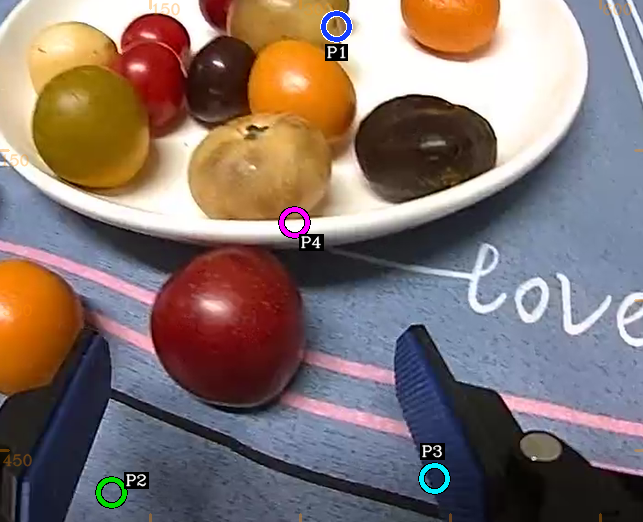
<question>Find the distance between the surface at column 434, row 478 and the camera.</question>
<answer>0.097 m</answer>
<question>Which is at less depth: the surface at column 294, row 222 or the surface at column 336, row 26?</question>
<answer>the surface at column 294, row 222</answer>
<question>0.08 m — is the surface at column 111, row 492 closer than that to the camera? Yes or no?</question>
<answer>no</answer>
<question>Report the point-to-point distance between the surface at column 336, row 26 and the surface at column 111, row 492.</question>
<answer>0.172 m</answer>
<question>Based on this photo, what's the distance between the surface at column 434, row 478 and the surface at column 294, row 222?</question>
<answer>0.072 m</answer>
